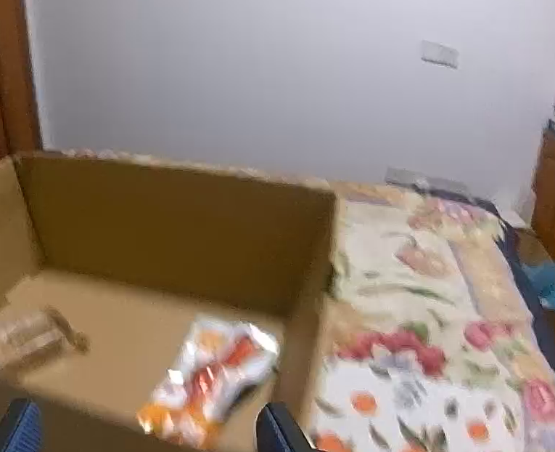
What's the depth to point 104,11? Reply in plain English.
About 1.85 m from the camera.
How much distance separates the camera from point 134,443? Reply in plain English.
Point 134,443 sits about 0.15 m away.
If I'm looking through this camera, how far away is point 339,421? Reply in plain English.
Around 0.30 m.
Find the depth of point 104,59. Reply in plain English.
It's about 1.97 m away.
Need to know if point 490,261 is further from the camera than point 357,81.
No.
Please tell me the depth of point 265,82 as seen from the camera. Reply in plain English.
Around 1.97 m.
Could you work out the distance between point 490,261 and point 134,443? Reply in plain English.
Straight line: 1.15 m.
